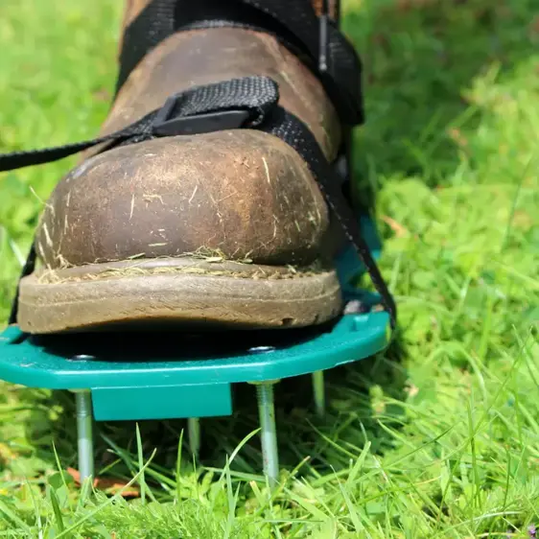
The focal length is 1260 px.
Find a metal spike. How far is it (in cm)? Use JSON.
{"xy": [268, 432], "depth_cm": 42.4}
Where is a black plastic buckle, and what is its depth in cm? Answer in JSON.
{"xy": [195, 121], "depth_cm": 46.1}
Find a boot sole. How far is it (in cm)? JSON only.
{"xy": [176, 294], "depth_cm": 40.4}
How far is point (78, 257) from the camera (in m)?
0.431
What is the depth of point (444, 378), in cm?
48.6
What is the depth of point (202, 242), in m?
0.419
